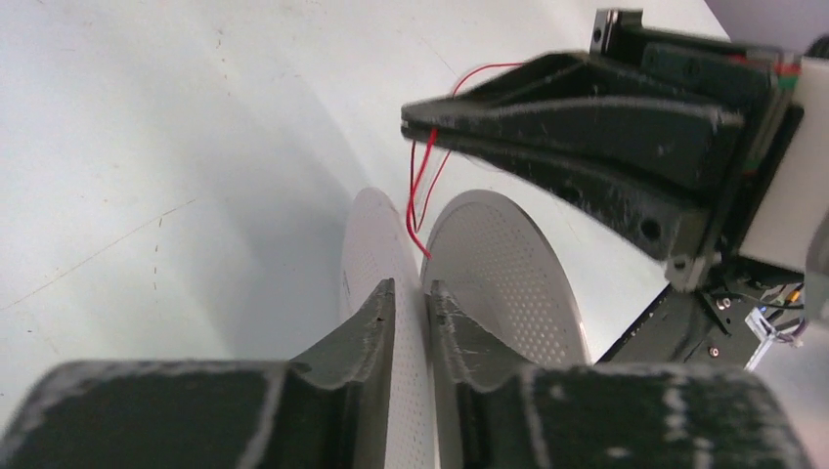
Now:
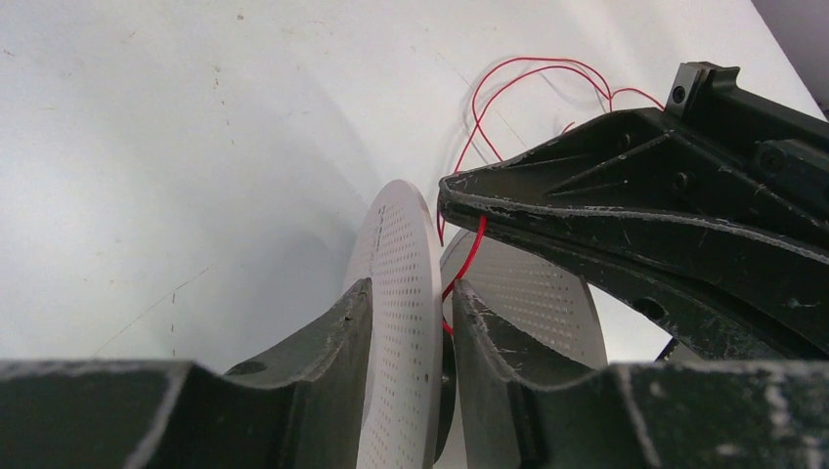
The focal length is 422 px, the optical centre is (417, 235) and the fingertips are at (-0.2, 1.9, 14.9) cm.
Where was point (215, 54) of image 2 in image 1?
[219, 19]
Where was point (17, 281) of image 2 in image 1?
[20, 191]
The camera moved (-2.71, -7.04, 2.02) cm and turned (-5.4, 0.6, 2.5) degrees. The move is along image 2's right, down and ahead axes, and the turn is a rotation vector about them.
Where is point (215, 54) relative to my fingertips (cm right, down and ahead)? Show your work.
Match in image 1: (219, 19)
Lens distortion: small
Corrected for the turn = (219, 19) rotated by (5.4, -0.6, -2.5) degrees = (192, -25)
Shift in y = -25 - 54 = -79 px
Pixels from centre = -25 - 235 = -260 px
Depth = (focal length × move down - pixels from centre × move ahead) / shift = (422 × (-7.04) - (-260) × 2.02) / (-79) = (-2970.88 - (-525.2)) / (-79) = -2445.68 / (-79) = 31.0 cm
Right of the camera ≈ -15.0 cm
Down from the camera ≈ -13.4 cm
From the fingertips = (right, down, depth) - fingertips = (-15.0, -13.4, 31.0) - (-0.2, 1.9, 14.9) = (-14.8, -15.3, 16.1) cm
Between the fingers? no
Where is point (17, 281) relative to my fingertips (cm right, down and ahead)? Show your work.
Match in image 1: (20, 191)
Lens distortion: small
Corrected for the turn = (20, 191) rotated by (5.4, -0.6, -2.5) degrees = (4, 168)
Shift in y = 168 - 281 = -113 px
Pixels from centre = 168 - 235 = -67 px
Depth = (focal length × move down - pixels from centre × move ahead) / shift = (422 × (-7.04) - (-67) × 2.02) / (-113) = (-2970.88 - (-135.34)) / (-113) = -2835.54 / (-113) = 25.1 cm
Right of the camera ≈ -24.1 cm
Down from the camera ≈ 2.8 cm
From the fingertips = (right, down, depth) - fingertips = (-24.1, 2.8, 25.1) - (-0.2, 1.9, 14.9) = (-23.9, 0.9, 10.2) cm
Between the fingers? no
